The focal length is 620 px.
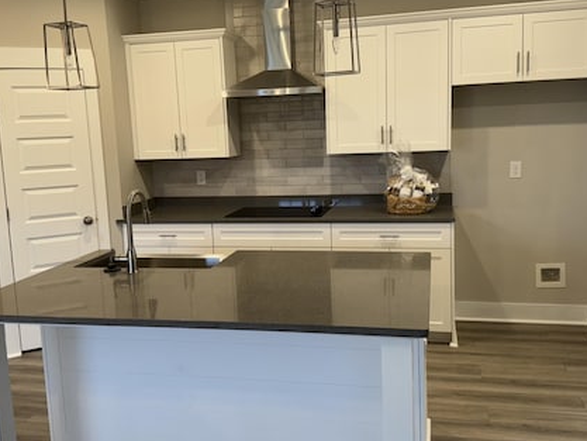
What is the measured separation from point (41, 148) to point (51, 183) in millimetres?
242

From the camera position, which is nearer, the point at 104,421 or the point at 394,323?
the point at 394,323

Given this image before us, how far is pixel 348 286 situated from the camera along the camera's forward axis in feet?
7.60

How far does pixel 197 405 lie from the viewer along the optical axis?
2.60 metres

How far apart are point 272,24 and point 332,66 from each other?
574 mm

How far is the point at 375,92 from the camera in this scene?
13.8 ft

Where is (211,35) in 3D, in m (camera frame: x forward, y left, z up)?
(4.36, 0.58, 1.30)

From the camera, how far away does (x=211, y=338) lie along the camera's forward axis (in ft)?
8.26

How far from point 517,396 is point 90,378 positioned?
2.19 metres

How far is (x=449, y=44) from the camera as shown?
4.07 metres

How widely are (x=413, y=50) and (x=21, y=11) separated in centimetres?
258

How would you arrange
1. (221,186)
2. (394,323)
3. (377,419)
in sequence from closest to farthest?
(394,323) < (377,419) < (221,186)

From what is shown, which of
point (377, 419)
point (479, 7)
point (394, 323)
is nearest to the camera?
point (394, 323)

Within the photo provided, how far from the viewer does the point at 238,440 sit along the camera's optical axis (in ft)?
8.56

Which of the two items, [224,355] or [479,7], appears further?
[479,7]

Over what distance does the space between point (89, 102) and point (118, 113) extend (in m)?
0.25

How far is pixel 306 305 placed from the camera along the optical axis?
2.09m

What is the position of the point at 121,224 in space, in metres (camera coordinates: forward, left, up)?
(4.39, 1.22, -0.03)

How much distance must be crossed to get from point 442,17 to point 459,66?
34 cm

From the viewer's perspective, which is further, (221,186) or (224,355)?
(221,186)

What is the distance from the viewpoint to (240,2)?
4.60 meters

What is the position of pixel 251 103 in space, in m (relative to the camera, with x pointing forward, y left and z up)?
(4.72, 0.32, 0.89)

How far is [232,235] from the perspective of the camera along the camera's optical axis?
4269 mm
